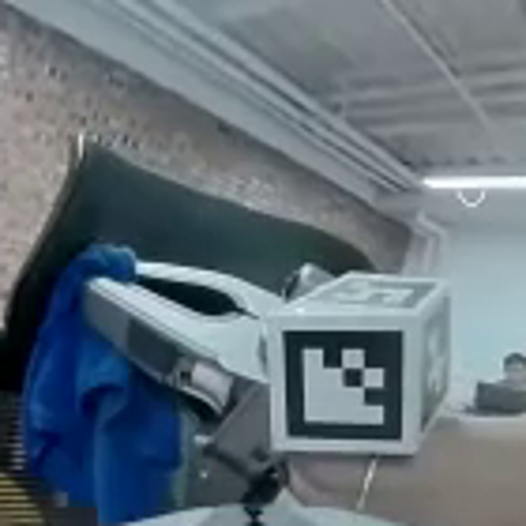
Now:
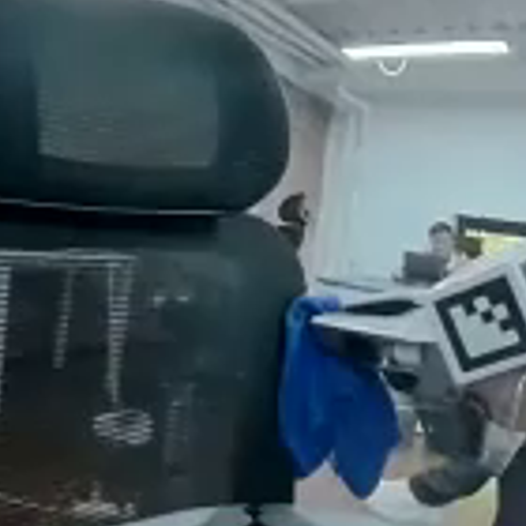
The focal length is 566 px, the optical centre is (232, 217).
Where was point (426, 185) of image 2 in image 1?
[501, 311]
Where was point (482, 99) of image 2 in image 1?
out of view
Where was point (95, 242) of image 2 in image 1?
hidden
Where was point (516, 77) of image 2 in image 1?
out of view
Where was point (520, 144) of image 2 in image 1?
out of view
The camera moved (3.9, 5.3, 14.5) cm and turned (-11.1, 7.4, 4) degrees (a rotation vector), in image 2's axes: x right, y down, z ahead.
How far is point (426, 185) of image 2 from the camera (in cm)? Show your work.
In image 1: (501, 311)
Lens distortion: too large to triangulate
Depth by eye ≈ 452.0 cm
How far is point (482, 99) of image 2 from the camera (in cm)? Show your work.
In image 1: out of view, so can't triangulate
Depth by eye ≈ 421.2 cm
